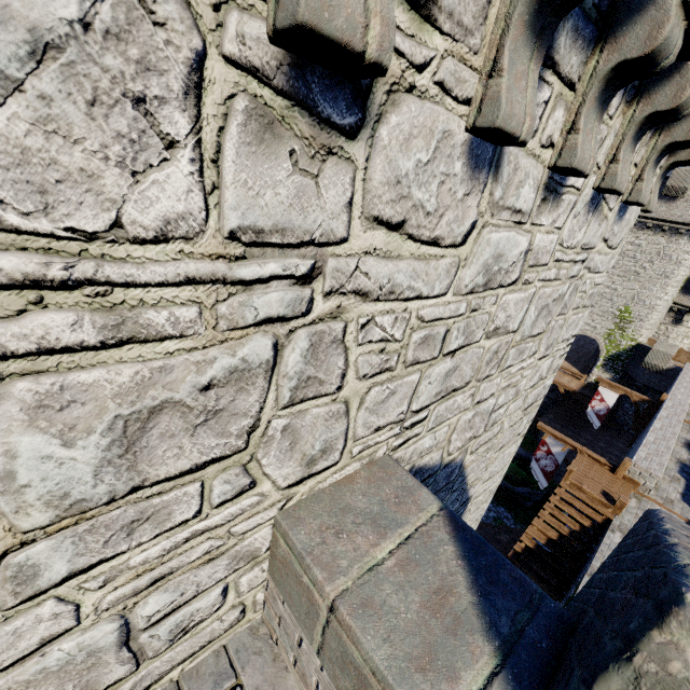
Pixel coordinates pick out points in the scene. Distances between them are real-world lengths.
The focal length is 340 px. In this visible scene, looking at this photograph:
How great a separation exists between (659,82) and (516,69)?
1.97 meters

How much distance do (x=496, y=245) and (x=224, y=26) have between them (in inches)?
74.1

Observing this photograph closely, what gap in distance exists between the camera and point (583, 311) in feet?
14.9

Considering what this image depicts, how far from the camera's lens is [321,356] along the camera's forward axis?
1.61m

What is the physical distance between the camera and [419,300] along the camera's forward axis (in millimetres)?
1937

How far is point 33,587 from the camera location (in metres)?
1.18

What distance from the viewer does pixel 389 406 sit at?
226cm

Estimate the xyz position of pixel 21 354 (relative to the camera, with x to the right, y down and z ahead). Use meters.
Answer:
(-0.82, 0.02, 0.88)

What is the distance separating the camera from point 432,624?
1.58 meters

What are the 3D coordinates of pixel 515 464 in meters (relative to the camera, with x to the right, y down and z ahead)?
(13.20, 9.20, 26.66)

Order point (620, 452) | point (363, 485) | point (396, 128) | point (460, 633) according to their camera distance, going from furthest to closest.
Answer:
point (620, 452) → point (363, 485) → point (460, 633) → point (396, 128)

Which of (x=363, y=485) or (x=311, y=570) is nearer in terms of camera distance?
(x=311, y=570)

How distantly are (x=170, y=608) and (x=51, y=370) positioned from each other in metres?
1.47

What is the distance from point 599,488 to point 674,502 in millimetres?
3192

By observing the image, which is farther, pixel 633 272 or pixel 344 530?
pixel 633 272

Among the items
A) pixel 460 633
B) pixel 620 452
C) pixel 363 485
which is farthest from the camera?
pixel 620 452

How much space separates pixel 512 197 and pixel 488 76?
804 millimetres

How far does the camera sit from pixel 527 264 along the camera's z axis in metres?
2.69

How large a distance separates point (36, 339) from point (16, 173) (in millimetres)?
391

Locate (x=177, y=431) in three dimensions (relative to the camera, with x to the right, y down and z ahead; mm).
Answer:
(-622, 322, 1280)

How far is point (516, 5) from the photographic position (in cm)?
133

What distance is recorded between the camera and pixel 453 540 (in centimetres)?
199

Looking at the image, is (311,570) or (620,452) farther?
(620,452)
